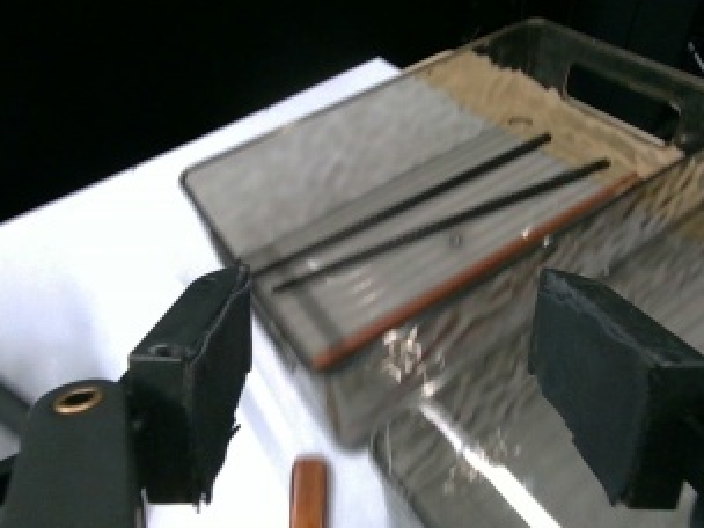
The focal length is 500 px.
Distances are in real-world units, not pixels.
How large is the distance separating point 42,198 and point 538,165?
846 millimetres

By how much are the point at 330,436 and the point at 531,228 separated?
0.17m

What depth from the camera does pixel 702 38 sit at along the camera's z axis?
125.1 cm

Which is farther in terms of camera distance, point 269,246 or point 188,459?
point 269,246

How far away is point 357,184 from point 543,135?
141mm

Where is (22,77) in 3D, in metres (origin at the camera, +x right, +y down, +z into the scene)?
(-0.506, -0.286, 0.754)

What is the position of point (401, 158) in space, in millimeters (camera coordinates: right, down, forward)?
(35, -74, 353)

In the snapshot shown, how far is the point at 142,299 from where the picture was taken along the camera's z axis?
31.1 centimetres

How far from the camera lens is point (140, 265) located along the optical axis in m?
0.33

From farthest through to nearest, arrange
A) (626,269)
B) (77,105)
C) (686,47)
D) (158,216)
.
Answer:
1. (686,47)
2. (77,105)
3. (158,216)
4. (626,269)

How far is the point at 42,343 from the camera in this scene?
29.7 cm

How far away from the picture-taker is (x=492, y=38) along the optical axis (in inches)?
13.16

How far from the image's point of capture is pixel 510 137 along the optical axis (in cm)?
37.6

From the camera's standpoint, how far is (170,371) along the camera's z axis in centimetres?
6.5

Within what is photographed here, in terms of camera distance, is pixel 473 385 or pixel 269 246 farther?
pixel 269 246

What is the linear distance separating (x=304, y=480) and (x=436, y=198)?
0.20m

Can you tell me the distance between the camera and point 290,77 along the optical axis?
1063mm

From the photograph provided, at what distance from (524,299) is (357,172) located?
157 millimetres

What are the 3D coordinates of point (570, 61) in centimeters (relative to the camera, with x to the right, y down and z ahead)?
(14.5, -13.4, 33.4)

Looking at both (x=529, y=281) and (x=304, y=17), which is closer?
(x=529, y=281)

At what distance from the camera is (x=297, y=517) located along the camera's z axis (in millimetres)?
210

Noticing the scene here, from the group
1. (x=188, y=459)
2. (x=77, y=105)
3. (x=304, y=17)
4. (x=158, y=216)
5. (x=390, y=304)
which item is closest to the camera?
(x=188, y=459)

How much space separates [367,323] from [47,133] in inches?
30.89
